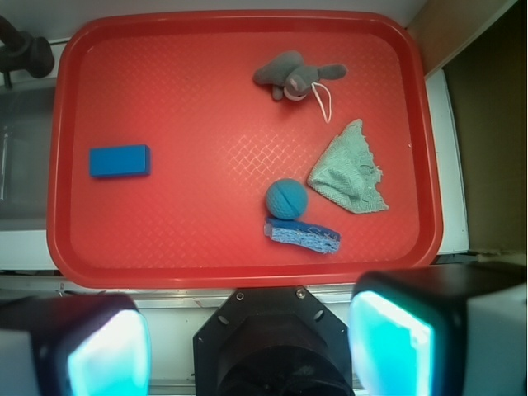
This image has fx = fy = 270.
The physical width of the round blue knitted ball at pixel column 286, row 199 comes out to 1.5 inches.
The grey plush toy at pixel column 293, row 76 appears at a camera distance of 10.1 inches.
Out of the red tray at pixel column 207, row 99 and the round blue knitted ball at pixel column 286, row 199, closest to the camera is the round blue knitted ball.
Edge to edge, the blue block at pixel column 120, row 161 spans 1.2 inches.
The z-distance from the camera to the blue block at pixel column 120, row 161 is 10.7 inches.
The camera sees the pale green cloth at pixel column 351, row 169 at a depth of 10.6 inches.
